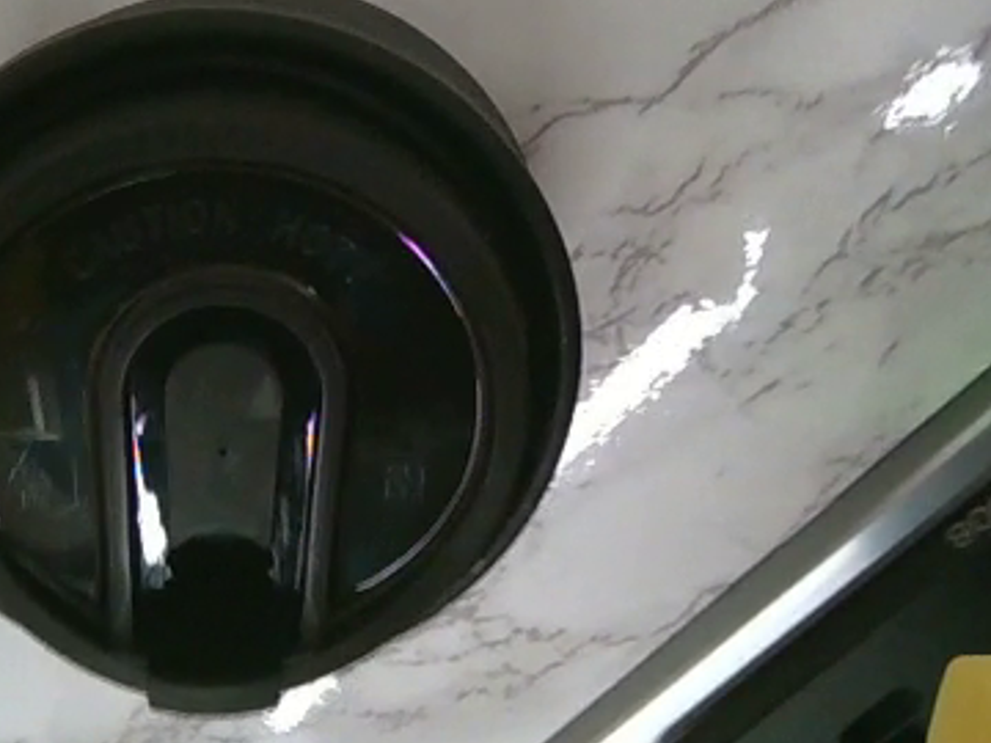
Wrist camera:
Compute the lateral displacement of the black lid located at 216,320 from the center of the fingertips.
left by 21 mm
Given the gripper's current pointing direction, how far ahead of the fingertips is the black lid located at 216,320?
37 mm
